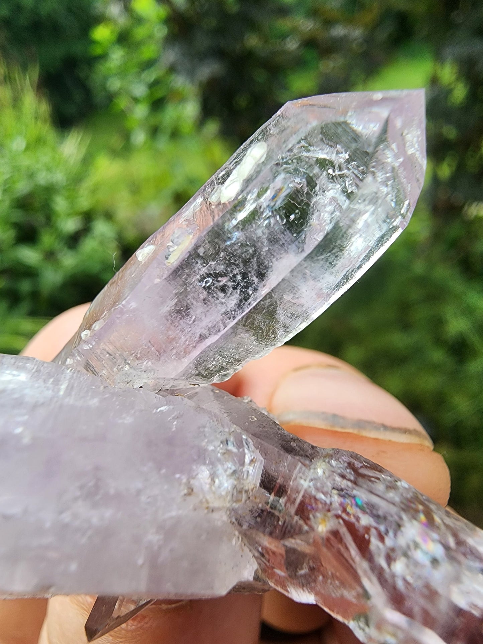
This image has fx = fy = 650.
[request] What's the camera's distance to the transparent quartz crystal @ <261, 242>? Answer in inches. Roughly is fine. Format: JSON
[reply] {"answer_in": 2}
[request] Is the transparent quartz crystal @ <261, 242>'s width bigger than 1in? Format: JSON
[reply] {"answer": false}
